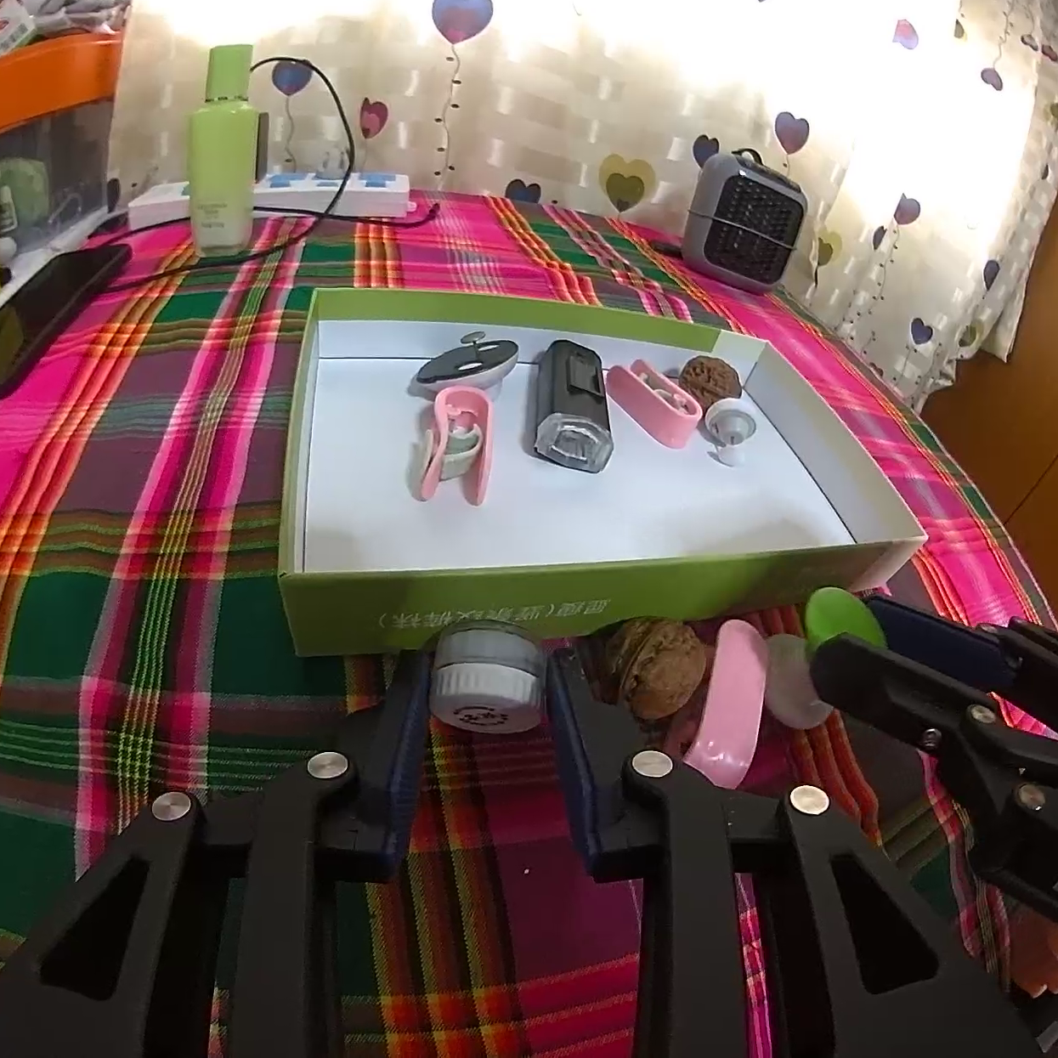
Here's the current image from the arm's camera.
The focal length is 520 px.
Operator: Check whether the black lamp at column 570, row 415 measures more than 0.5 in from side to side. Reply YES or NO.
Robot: YES
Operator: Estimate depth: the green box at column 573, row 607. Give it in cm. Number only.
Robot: 13.1
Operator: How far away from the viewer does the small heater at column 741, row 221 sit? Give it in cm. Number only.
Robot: 38.4
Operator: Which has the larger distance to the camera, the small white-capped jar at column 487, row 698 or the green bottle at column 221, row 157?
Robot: green bottle
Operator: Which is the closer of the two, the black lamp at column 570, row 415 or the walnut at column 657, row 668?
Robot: walnut
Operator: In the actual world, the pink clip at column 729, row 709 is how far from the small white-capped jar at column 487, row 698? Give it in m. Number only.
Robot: 0.063
